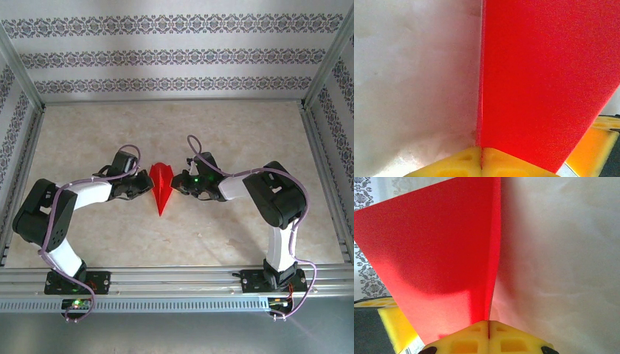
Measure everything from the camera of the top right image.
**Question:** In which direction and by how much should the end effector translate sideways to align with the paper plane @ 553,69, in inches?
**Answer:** 1.4 inches right or so.

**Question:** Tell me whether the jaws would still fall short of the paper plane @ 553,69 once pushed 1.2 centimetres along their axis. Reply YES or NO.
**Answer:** YES

